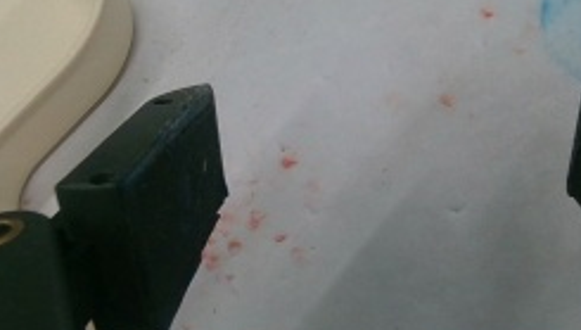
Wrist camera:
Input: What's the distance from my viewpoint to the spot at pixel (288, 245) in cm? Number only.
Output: 13.4
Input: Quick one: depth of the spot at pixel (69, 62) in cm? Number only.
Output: 16.4
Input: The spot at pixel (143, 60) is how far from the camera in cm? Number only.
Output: 18.2
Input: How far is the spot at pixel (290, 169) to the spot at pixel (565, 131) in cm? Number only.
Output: 7.2
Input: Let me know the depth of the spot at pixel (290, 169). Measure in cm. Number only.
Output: 14.2
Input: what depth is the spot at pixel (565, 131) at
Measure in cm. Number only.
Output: 11.6
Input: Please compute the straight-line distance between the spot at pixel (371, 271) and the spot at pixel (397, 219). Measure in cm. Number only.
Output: 1.4
